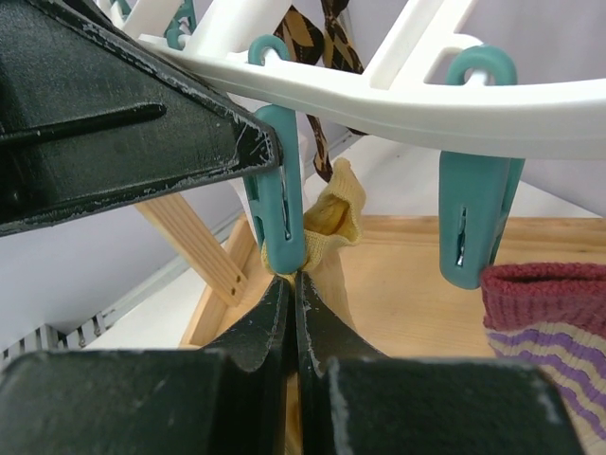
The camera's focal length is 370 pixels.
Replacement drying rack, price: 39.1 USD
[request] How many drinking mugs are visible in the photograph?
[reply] None are visible.
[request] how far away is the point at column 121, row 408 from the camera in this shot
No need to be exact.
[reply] 3 centimeters from the camera.
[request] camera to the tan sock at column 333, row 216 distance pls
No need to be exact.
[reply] It's roughly 15 centimeters from the lens.
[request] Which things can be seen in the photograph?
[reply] The photograph shows a white plastic rack, teal clips, a mustard-coloured fabric item, a striped knitted item, a patterned brown fabric, a wooden frame and black gripper parts.
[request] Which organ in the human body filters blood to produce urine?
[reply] The kidney
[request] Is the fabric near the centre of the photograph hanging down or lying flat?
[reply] The fabric is hanging down.
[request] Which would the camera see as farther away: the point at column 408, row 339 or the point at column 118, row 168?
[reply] The point at column 408, row 339 lies farther out.
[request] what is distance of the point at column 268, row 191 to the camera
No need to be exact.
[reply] Looks like 12 centimeters.
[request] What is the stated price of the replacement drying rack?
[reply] The stated price is 39.1 USD.
